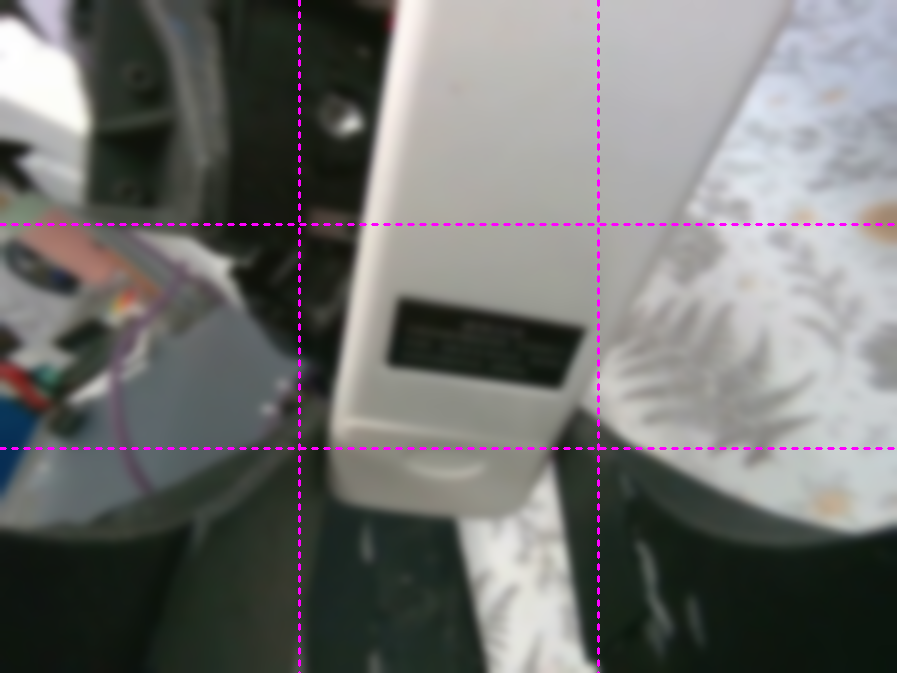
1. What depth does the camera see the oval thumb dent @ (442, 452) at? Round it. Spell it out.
Thirteen centimetres.
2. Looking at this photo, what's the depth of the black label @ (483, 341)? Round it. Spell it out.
Eleven centimetres.
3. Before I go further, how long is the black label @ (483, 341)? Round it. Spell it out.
Four centimetres.
